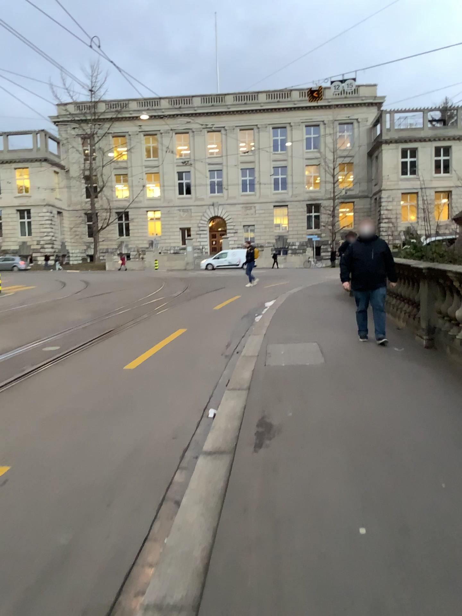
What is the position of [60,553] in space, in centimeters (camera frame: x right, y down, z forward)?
(-88, 131, 264)

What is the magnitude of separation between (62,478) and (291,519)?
1687mm

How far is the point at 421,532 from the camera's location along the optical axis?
8.27 feet

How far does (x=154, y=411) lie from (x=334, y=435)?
6.06 feet

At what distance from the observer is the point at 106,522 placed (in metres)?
2.94

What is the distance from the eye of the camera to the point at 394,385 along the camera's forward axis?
499cm

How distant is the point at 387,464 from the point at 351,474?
281 mm

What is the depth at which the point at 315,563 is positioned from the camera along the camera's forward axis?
2320 mm

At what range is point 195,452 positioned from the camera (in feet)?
13.0

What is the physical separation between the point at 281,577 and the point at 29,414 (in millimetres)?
3309

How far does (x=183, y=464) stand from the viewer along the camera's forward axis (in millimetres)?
3754

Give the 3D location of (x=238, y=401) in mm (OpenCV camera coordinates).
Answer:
(78, 953, 4824)

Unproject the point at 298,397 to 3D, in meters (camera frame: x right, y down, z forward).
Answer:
(0.64, 0.89, 4.75)

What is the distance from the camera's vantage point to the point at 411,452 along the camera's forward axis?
3443 mm

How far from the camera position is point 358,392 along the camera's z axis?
4.80m

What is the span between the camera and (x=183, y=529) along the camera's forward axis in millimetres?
2742
